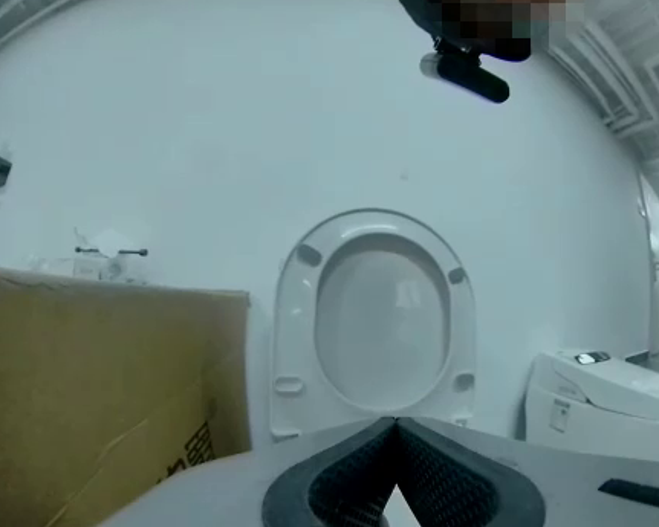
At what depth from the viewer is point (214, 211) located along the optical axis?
0.59 m

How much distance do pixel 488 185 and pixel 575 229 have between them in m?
0.61

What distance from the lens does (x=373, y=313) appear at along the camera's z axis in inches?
14.31

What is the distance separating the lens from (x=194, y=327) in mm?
292

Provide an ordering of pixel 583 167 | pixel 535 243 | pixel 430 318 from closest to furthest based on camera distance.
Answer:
pixel 430 318 → pixel 535 243 → pixel 583 167

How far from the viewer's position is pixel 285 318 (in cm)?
33.0

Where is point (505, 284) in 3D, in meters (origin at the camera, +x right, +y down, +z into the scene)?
(0.588, 0.055, 0.635)

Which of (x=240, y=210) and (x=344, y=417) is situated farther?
(x=240, y=210)

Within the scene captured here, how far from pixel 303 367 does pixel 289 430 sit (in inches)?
3.76

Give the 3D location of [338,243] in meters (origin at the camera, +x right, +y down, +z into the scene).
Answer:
(0.014, -0.032, 0.372)

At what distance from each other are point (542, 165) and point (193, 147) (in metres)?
1.35

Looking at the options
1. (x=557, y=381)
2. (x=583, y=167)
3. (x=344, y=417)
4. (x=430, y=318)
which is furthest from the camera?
(x=583, y=167)

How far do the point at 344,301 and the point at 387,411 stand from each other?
18.7cm

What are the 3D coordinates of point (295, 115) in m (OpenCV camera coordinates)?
(-0.115, -0.444, 0.670)

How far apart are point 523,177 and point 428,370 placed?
0.93 meters

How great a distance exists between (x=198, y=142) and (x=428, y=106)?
76.2cm

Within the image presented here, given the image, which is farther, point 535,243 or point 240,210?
point 535,243

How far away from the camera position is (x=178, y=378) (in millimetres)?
238

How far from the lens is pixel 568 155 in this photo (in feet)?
2.73

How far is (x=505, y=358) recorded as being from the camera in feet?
1.93

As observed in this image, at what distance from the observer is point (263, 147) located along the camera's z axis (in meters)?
0.64

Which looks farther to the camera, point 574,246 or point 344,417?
point 574,246

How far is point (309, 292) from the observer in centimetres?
34.4
